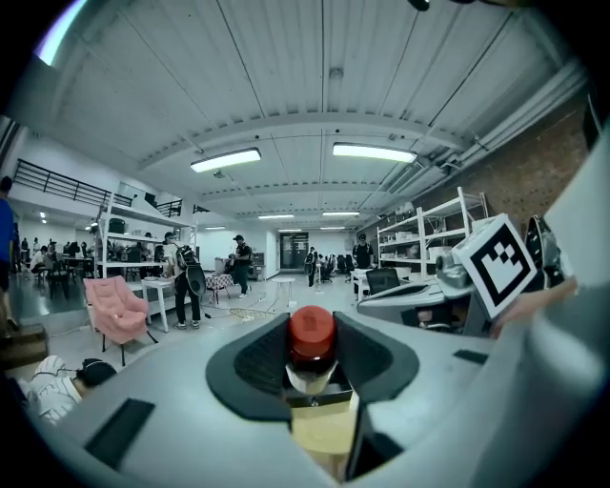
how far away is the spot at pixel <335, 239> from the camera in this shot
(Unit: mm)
The range from the camera to the spot at pixel <335, 239> is 5241 mm.
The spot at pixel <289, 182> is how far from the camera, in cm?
The estimated depth of the spot at pixel <289, 182> from the camera is 335.8 cm.
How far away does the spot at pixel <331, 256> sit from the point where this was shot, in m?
Measured from the camera, the spot at pixel <331, 256> is 5.147 m away.
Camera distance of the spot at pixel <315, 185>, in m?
The range from the camera to the spot at pixel <315, 185> is 3.448 m.
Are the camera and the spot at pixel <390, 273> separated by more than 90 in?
No
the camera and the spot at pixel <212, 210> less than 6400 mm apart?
Yes
